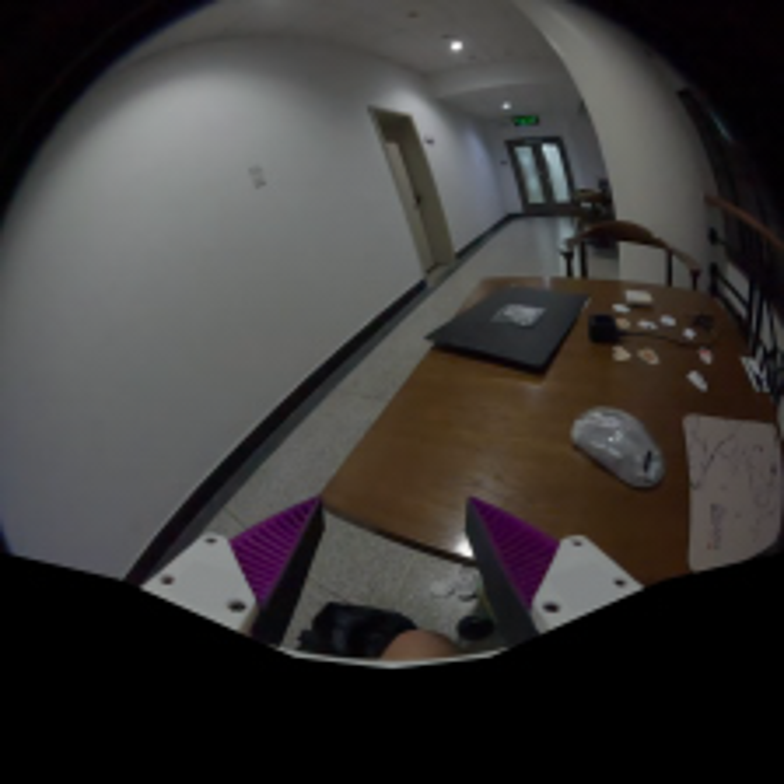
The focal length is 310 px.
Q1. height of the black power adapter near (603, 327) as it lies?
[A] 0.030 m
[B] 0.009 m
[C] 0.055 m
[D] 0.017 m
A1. [A]

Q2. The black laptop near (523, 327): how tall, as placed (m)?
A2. 0.016 m.

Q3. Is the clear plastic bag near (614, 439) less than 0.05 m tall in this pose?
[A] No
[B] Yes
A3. [B]

